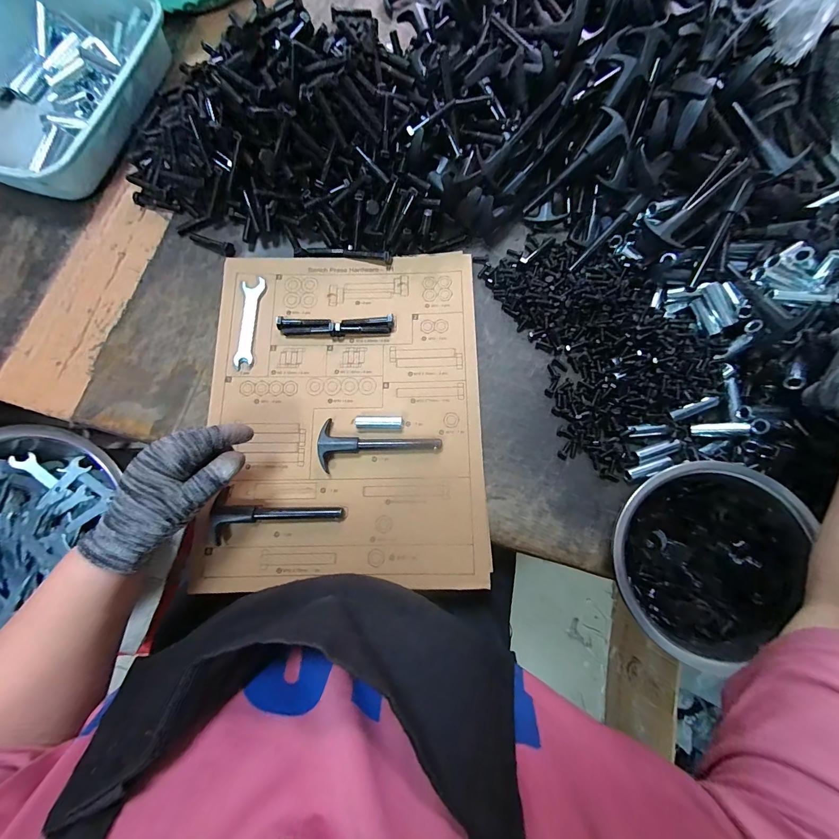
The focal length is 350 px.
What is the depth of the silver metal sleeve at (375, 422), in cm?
38.8
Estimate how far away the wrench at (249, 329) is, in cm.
41.0
